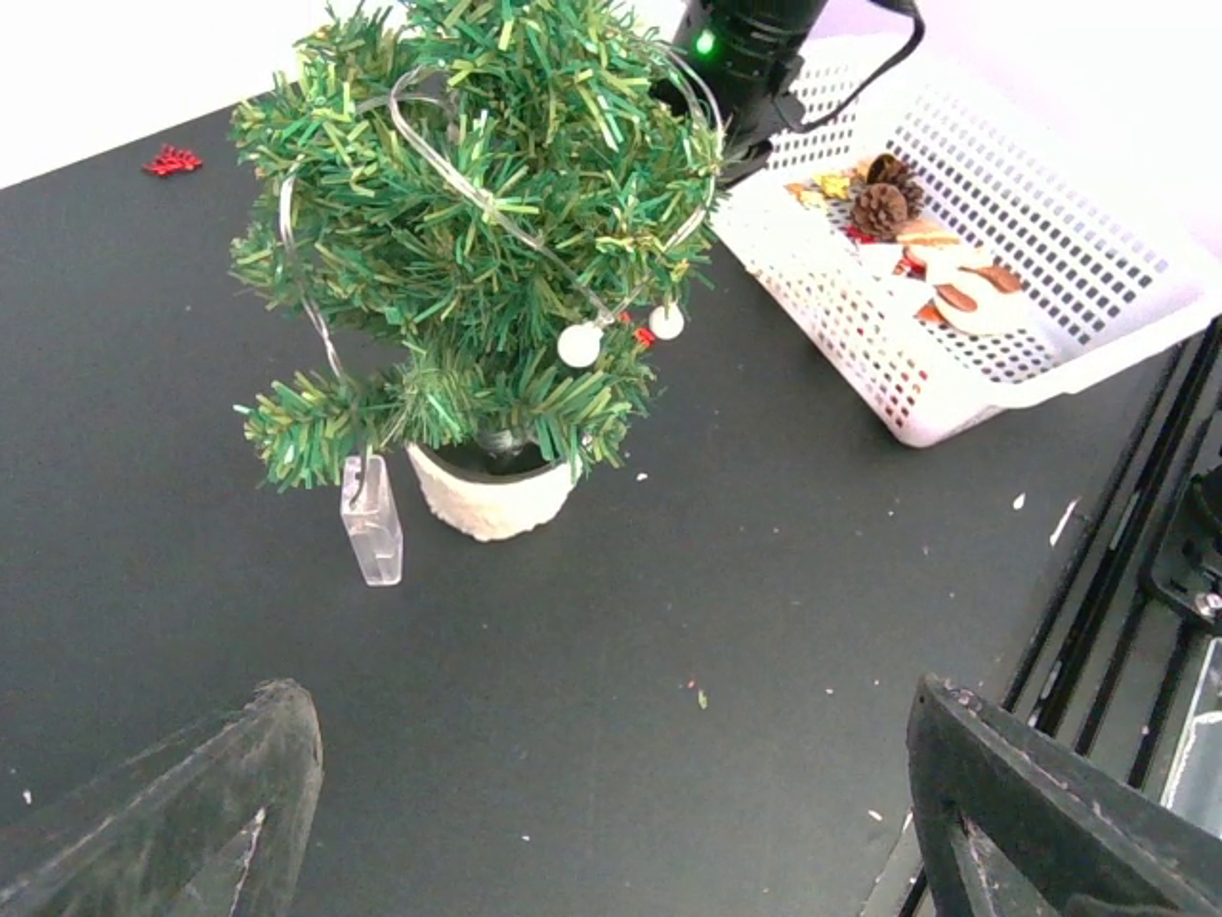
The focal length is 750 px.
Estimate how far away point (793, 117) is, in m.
0.39
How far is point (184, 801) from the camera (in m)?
0.07
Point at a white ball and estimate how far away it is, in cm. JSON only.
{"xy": [579, 344], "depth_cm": 27.3}
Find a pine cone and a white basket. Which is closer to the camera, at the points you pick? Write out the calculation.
Pine cone: pixel (881, 211), depth ≈ 60.6 cm
White basket: pixel (1121, 285), depth ≈ 54.2 cm
Compare the depths: 54.2 < 60.6
Closer to the camera: white basket
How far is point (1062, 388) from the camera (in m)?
0.41
